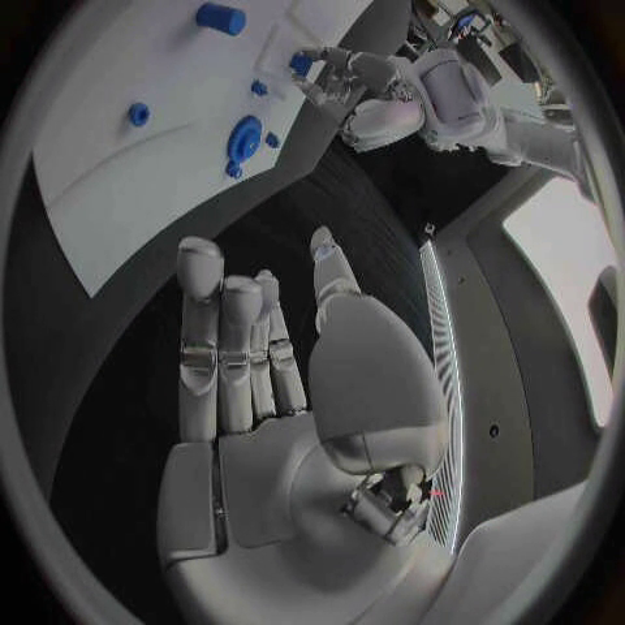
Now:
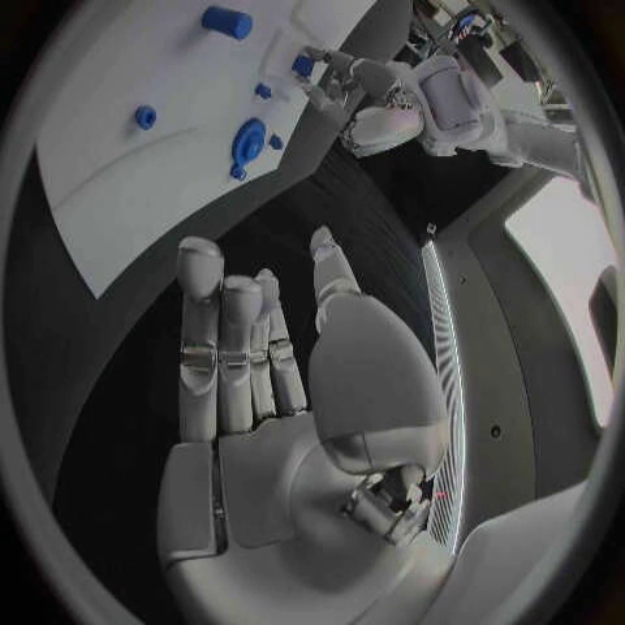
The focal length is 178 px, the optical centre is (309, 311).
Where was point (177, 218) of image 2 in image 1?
[172, 216]
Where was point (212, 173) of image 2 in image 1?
[208, 171]
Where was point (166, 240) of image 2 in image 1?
[159, 238]
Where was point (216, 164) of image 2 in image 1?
[211, 162]
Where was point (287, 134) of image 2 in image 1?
[283, 133]
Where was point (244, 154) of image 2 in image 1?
[240, 152]
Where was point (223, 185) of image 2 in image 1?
[219, 183]
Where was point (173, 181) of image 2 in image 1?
[168, 179]
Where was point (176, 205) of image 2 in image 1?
[171, 203]
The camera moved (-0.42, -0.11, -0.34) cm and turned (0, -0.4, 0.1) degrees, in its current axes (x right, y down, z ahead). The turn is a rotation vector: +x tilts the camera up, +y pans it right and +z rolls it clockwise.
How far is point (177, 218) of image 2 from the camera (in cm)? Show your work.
Match in image 1: (172, 216)
Lens distortion: too large to triangulate
Depth by eye ≈ 18.3 cm
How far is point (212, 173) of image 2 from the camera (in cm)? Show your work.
Match in image 1: (208, 171)
Lens distortion: too large to triangulate
Depth by eye ≈ 19.5 cm
